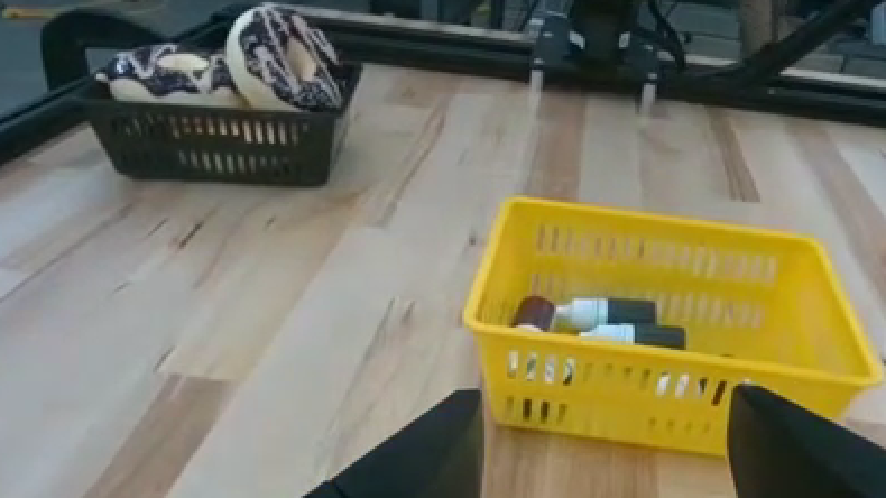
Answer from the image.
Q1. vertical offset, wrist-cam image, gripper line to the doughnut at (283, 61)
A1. Up: 0.035 m

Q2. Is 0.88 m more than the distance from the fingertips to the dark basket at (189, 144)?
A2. Yep

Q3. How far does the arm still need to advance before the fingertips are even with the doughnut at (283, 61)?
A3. 0.379 m

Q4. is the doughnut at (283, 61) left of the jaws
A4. Yep

